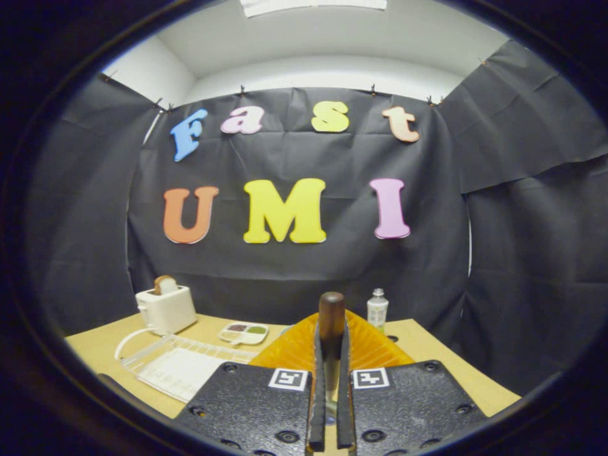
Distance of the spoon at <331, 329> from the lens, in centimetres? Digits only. 8.9
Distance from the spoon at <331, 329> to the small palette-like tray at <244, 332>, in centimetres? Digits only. 64.1
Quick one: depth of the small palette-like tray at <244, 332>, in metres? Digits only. 0.582
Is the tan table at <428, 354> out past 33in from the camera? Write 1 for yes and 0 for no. 0
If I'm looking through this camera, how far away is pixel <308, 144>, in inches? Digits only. 34.4
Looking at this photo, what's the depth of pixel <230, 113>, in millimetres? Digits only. 890
